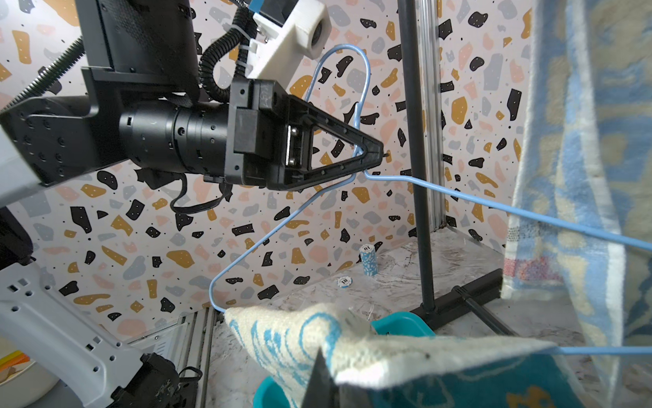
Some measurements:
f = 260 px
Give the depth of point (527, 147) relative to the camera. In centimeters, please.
About 15.5 centimeters.
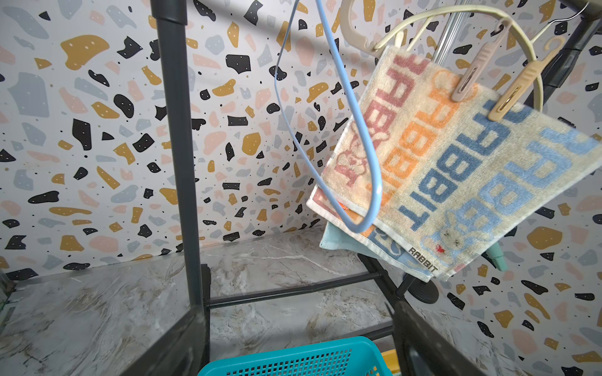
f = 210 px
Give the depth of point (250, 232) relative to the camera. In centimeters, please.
About 75.1 centimeters.
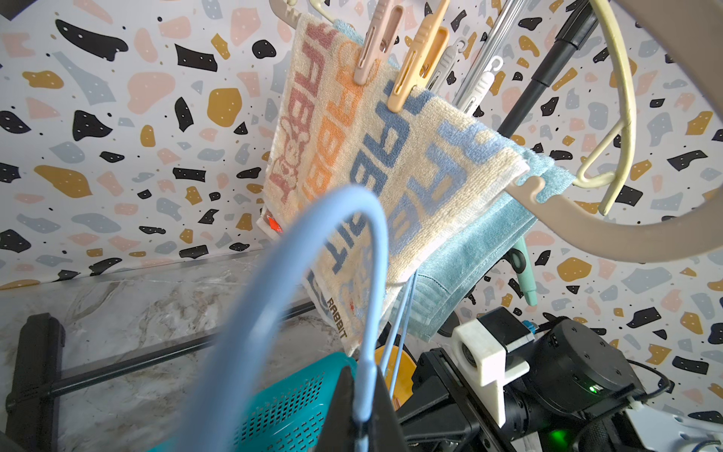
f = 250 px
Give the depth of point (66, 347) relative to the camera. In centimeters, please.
About 38.9 centimeters.
